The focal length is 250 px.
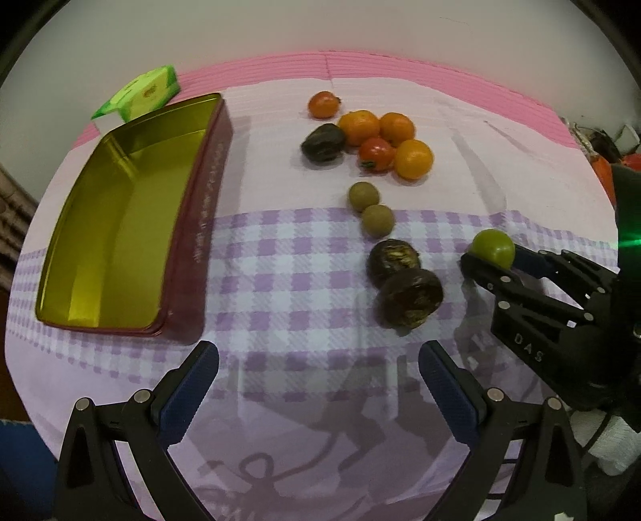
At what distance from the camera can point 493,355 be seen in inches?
5.77

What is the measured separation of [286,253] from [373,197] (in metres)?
0.076

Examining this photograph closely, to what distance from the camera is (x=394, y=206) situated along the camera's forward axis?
0.191 meters

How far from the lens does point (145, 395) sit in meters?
0.063

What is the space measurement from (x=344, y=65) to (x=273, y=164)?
0.889 feet

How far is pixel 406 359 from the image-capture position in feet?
0.485

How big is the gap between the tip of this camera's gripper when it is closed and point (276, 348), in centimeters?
3.6

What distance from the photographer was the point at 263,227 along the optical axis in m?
0.182

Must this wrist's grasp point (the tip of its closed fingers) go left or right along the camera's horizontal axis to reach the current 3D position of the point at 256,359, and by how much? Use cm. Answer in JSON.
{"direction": "left", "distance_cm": 3.9}

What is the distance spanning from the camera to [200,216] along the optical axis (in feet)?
0.516

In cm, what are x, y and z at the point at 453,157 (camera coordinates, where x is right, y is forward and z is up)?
(14.5, 21.7, 12.4)

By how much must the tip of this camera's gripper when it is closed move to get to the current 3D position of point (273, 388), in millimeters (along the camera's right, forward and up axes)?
(-28, 11, -38)

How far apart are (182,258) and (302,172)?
0.127 metres

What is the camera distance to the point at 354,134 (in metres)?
0.193

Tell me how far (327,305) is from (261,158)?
15.2 centimetres

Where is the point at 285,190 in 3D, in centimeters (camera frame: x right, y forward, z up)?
(-2.8, 19.7, 6.8)

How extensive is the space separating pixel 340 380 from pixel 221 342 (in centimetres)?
8.1

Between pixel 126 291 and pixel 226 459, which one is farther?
pixel 126 291

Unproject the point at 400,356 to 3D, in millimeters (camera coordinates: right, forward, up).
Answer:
(53, 148, -54)

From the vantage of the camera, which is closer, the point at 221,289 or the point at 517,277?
the point at 517,277

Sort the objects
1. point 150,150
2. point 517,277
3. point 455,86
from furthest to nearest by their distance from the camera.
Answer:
1. point 455,86
2. point 150,150
3. point 517,277

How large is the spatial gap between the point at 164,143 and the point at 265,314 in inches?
9.83

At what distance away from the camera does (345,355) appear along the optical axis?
14.9 centimetres

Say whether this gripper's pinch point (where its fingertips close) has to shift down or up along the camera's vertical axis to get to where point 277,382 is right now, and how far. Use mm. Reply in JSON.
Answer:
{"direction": "down", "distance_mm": 34}

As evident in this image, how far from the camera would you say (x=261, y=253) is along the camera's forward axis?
17.5cm

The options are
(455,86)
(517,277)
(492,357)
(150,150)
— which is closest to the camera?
(517,277)
